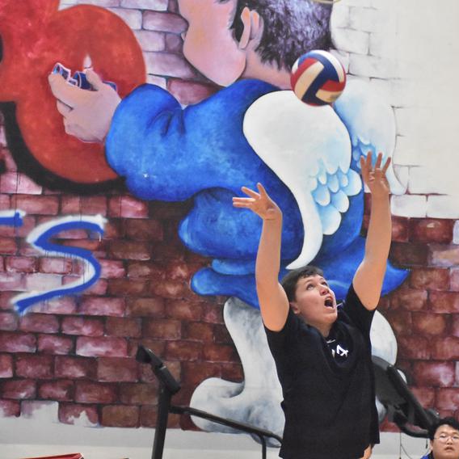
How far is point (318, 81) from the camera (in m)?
9.094
